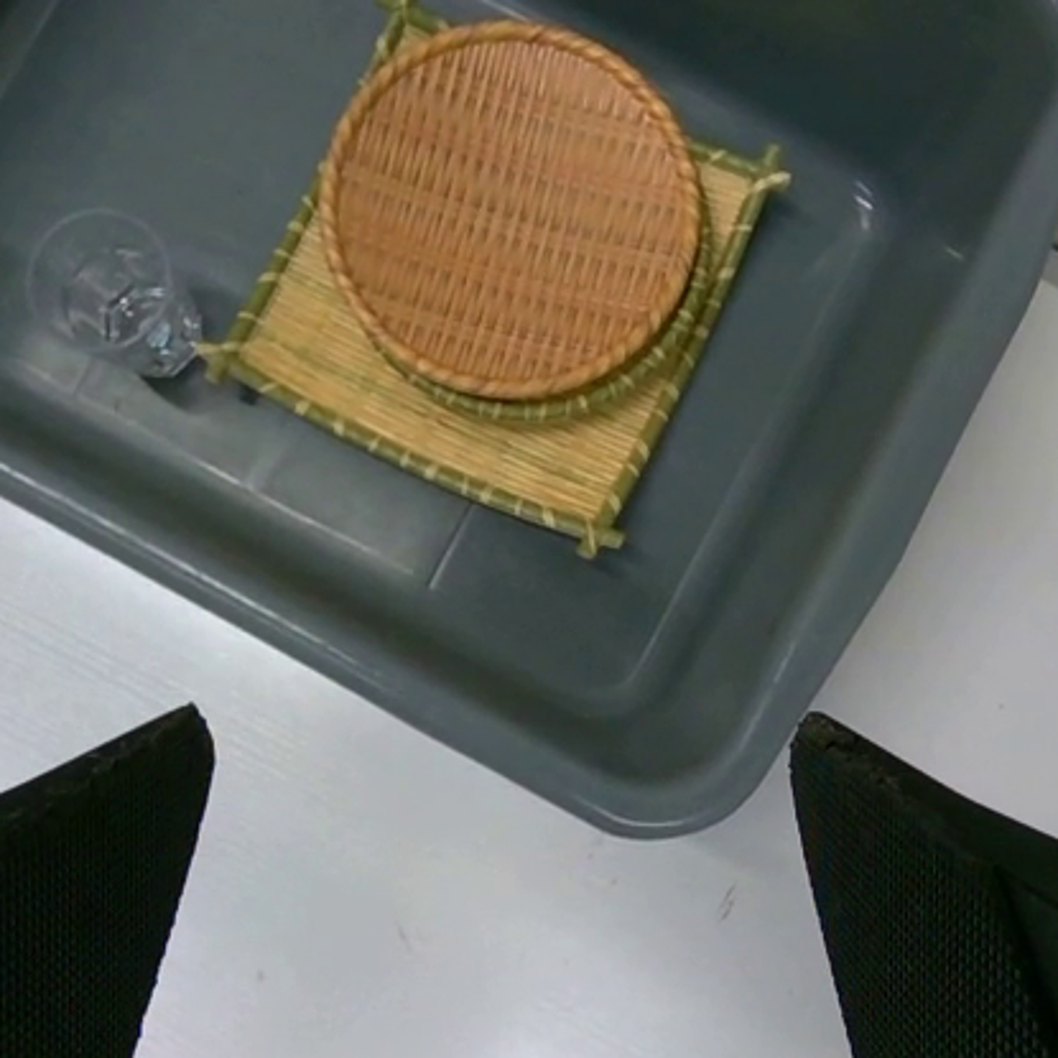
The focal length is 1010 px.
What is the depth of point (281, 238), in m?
0.503
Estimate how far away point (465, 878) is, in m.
0.494
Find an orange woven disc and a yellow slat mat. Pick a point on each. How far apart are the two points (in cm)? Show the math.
Orange woven disc: at (511, 207), depth ≈ 47.9 cm
Yellow slat mat: at (358, 345), depth ≈ 49.4 cm
Offset across the image ≈ 9.8 cm
Depth offset = 49.4 − 47.9 = 1.5 cm
Distance = √(offset across the image² + depth offset²) = √(9.8² + 1.5²) = 9.9 cm
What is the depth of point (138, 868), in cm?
12.3
